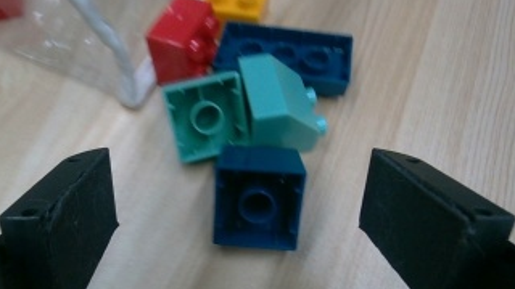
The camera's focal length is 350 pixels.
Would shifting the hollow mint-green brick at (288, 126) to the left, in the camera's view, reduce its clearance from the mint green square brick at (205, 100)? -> yes
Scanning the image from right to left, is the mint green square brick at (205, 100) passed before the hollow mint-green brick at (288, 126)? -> no
